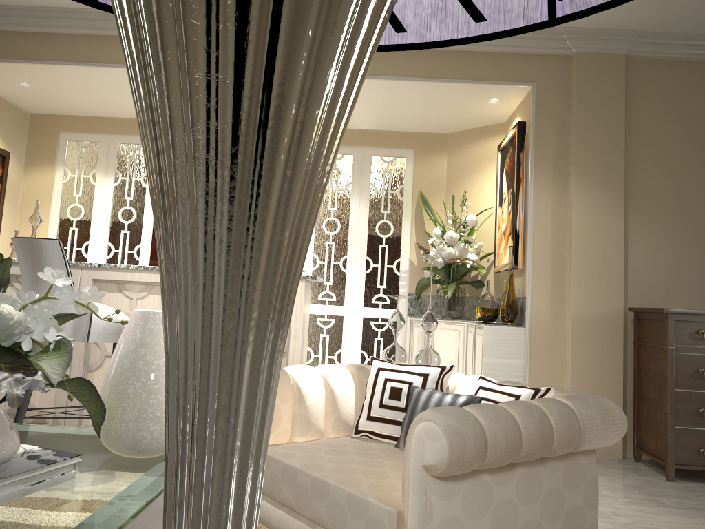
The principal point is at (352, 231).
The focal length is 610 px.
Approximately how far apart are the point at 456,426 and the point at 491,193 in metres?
3.28

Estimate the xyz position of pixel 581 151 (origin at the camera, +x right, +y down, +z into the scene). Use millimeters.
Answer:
(1296, -452, 3452)

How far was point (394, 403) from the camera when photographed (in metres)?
1.76

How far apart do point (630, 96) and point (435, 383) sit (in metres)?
2.54

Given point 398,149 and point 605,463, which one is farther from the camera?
point 398,149

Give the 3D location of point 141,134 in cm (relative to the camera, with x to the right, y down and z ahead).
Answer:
(-7, -3, 19)

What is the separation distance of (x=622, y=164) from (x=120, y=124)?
3.60m

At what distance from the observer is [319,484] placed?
1.42 meters

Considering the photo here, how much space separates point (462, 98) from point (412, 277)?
1.39m

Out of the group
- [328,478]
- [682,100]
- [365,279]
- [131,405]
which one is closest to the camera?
[328,478]

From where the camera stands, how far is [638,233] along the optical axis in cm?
345

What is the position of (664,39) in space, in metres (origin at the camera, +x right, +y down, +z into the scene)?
(1.81, -1.11, 3.53)

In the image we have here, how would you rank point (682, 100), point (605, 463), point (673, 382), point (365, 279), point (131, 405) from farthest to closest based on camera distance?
1. point (365, 279)
2. point (682, 100)
3. point (605, 463)
4. point (673, 382)
5. point (131, 405)

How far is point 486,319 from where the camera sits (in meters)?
3.53

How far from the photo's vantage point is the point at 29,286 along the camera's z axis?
2.47m

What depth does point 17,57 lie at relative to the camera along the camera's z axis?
12.1ft

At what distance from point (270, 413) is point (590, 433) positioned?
1436 millimetres

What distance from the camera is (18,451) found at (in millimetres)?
1422

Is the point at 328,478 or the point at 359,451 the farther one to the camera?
the point at 359,451

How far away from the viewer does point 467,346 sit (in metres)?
3.93

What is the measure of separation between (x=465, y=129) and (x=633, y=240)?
5.05 ft

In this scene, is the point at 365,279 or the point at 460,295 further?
the point at 365,279

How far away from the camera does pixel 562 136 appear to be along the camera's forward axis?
3.52 metres
